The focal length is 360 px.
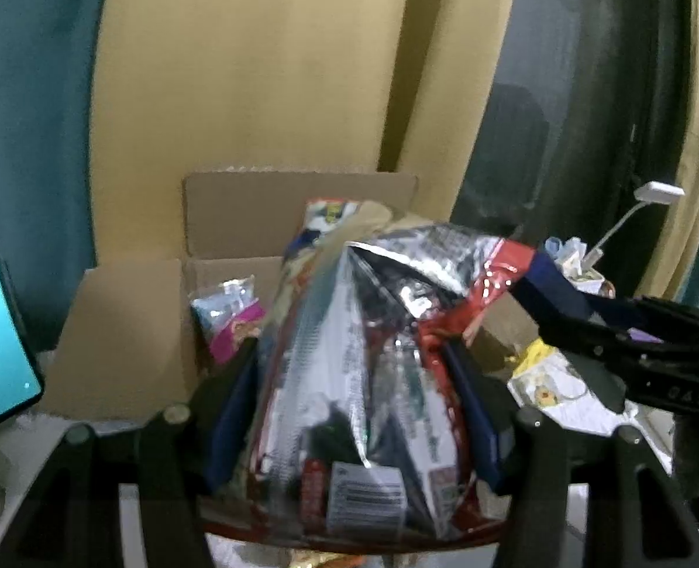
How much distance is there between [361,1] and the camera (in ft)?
0.893

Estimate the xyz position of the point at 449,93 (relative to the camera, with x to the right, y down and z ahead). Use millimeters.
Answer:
(108, -203, 335)

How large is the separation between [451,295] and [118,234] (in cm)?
34.1

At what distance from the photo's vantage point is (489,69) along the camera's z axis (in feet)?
1.053

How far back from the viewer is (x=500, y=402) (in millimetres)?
83

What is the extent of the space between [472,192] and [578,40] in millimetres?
447

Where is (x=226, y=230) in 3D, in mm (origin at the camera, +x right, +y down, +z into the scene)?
(-130, -55, 361)

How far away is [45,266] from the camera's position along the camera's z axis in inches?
12.16

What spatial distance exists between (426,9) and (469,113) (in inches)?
5.09

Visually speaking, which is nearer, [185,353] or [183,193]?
[185,353]

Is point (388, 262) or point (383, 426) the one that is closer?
point (383, 426)

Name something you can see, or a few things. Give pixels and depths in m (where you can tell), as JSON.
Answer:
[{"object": "pink packet", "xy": [230, 334], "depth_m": 0.358}, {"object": "crinkled silver-and-red snack bag", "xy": [382, 358], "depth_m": 0.097}, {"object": "tabletop", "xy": [31, 448]}]

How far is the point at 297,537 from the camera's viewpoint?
75mm

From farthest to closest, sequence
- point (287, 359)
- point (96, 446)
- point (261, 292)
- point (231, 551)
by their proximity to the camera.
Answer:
point (261, 292), point (231, 551), point (287, 359), point (96, 446)

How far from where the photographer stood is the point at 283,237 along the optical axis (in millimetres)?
395

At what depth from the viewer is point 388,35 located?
31.3cm

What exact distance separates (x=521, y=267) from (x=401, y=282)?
4.7 centimetres

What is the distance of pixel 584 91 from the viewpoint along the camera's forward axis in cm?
61.3
